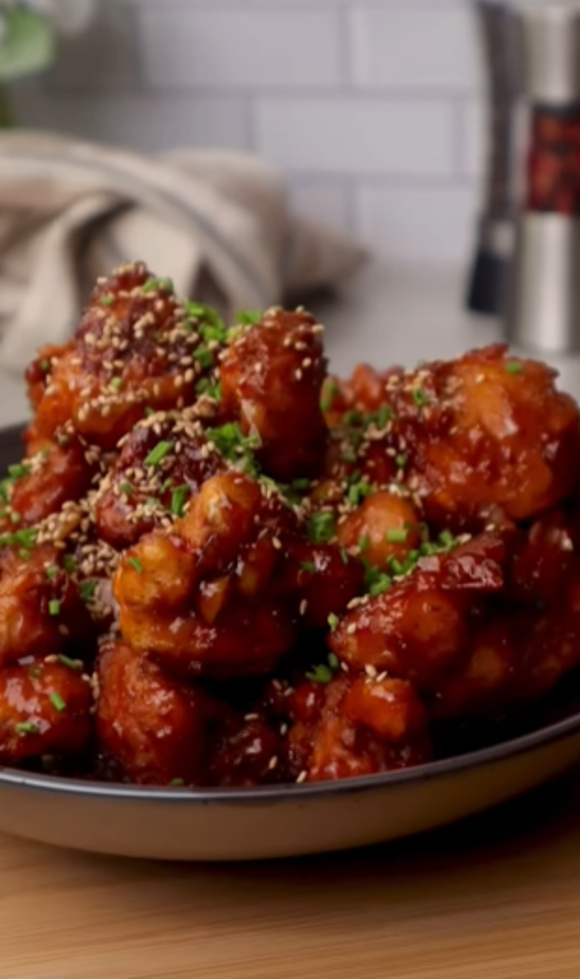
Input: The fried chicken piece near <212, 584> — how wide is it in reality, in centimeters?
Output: ~5.3 centimeters
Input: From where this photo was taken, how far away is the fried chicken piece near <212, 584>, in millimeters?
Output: ~627 millimeters
